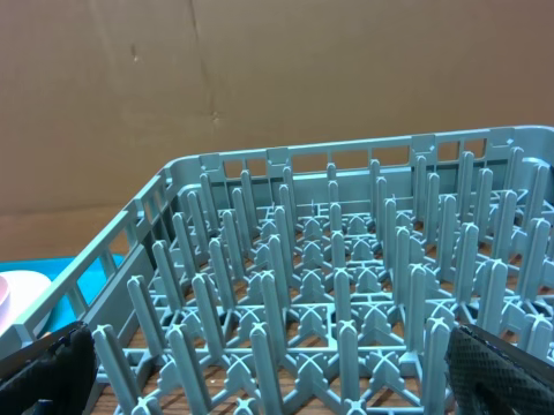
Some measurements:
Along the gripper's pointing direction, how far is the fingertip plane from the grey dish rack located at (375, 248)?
Close to 11.5 in.

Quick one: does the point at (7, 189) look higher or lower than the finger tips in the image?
The point at (7, 189) is higher in the image.

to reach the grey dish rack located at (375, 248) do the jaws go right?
yes

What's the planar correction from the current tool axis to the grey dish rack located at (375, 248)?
The gripper should go 4.5 in right and 5.8 in down.

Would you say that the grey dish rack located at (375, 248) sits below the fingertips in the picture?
No.

